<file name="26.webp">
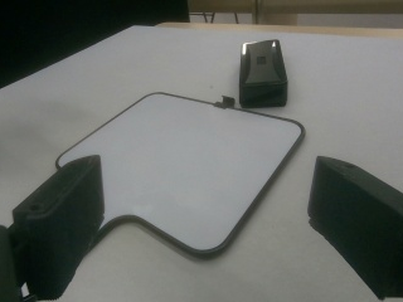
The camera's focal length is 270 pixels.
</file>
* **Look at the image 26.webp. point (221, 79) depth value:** 0.37 meters
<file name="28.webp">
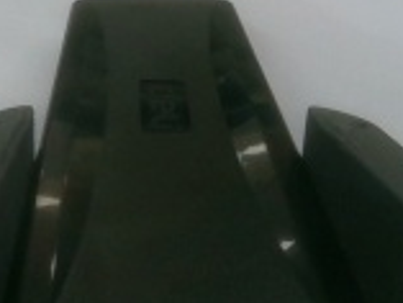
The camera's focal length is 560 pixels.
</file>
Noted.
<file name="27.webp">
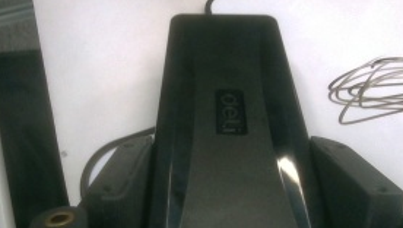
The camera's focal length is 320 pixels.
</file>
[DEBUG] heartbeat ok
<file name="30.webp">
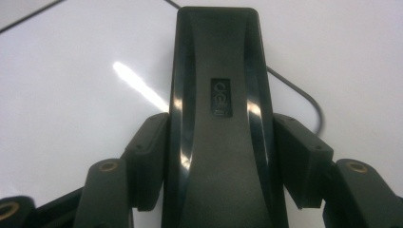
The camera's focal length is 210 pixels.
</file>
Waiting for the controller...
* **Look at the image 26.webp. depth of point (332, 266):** 0.17 meters
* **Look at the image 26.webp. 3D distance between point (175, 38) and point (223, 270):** 0.46 meters
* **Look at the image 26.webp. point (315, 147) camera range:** 0.25 meters
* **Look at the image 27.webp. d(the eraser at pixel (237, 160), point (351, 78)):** 0.11 meters
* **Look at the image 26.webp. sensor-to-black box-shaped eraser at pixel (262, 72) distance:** 0.31 meters
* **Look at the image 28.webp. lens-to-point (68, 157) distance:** 0.09 meters
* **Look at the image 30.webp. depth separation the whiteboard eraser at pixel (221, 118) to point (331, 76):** 0.07 meters
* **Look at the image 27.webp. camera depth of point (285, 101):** 0.10 meters
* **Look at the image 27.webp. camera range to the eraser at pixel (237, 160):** 0.08 meters
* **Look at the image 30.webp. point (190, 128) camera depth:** 0.08 meters
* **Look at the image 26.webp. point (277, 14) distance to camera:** 1.33 meters
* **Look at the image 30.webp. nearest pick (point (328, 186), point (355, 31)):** point (328, 186)
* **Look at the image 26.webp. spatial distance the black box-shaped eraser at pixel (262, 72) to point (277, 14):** 1.20 meters
